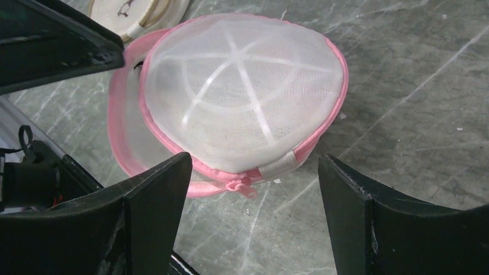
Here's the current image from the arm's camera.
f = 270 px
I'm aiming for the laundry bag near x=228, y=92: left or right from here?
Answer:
Left.
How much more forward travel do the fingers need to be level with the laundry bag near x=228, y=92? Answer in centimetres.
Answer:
5.2 centimetres.
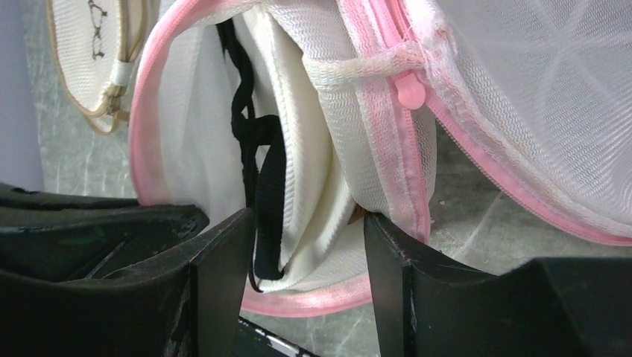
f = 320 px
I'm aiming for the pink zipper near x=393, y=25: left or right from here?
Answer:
Right.
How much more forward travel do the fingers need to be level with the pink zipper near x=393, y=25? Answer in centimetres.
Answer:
2.3 centimetres.
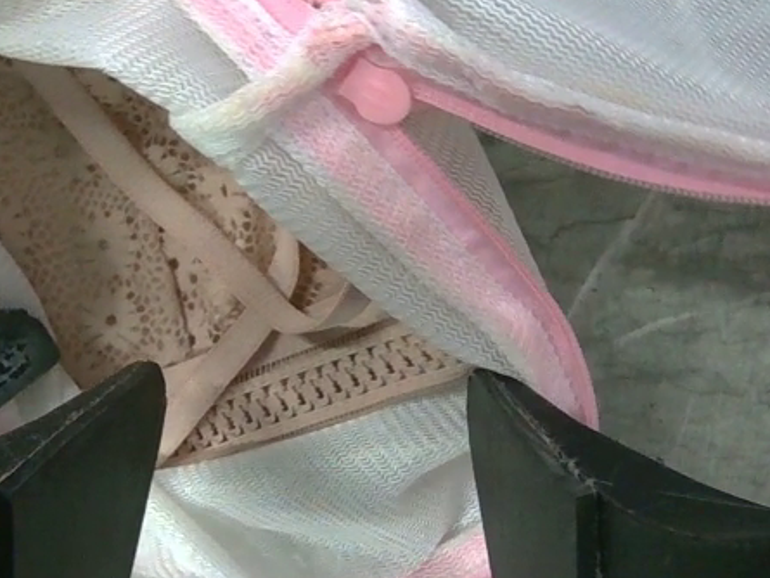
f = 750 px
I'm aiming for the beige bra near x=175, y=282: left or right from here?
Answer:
Left.
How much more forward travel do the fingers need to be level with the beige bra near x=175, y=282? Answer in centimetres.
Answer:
3.1 centimetres.
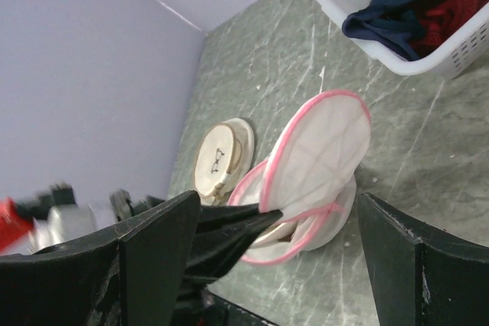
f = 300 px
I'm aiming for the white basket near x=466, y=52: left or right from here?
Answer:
Right.
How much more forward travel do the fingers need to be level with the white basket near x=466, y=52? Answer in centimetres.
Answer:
20.7 centimetres.
